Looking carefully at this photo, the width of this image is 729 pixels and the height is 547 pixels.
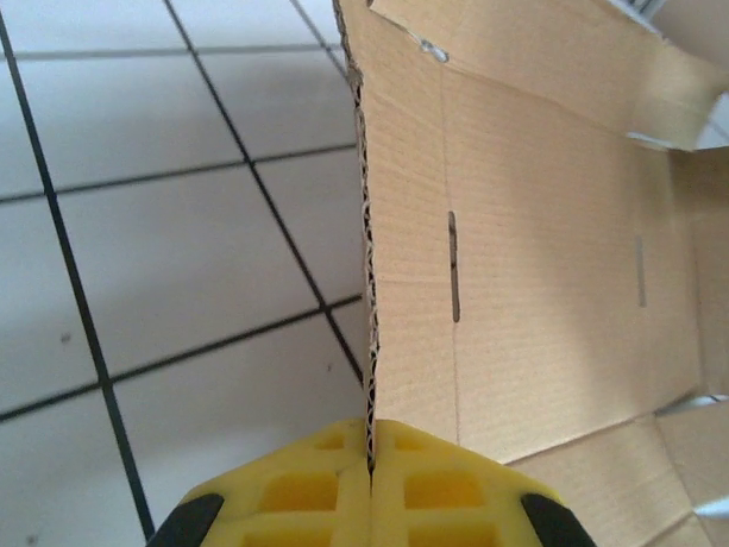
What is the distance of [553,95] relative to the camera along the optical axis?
0.713 ft

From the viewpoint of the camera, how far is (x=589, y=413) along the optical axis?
0.214 m

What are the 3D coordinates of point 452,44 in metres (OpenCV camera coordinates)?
(0.031, -0.081, 0.167)

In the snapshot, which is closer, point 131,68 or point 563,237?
point 563,237

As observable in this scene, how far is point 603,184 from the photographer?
0.244 meters

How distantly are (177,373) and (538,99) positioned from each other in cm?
19.6

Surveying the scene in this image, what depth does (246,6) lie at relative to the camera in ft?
1.146

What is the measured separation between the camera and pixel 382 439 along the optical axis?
81 millimetres

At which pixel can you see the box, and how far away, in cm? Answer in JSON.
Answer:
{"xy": [538, 224], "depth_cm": 20.0}

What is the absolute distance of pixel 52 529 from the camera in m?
0.154

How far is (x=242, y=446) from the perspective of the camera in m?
0.186

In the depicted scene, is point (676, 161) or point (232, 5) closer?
point (676, 161)

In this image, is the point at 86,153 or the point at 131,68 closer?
the point at 86,153

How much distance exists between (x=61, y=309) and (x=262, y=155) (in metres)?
0.135

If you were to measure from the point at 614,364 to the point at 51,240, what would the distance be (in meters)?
0.271

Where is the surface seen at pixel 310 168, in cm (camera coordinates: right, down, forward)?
(-3.2, -6.3, 28.0)

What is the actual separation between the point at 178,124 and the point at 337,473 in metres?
0.249

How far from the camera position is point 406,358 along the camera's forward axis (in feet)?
0.444
